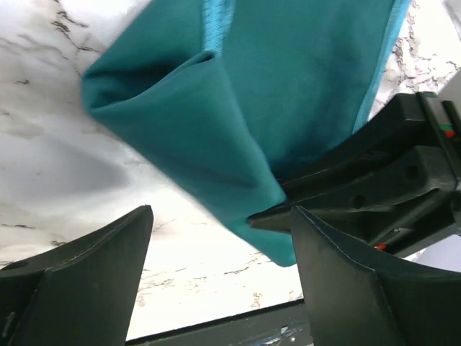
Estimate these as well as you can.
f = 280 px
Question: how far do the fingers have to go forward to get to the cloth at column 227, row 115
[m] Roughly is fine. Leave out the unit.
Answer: 0.03

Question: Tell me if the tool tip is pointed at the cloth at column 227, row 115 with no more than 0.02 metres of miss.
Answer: No

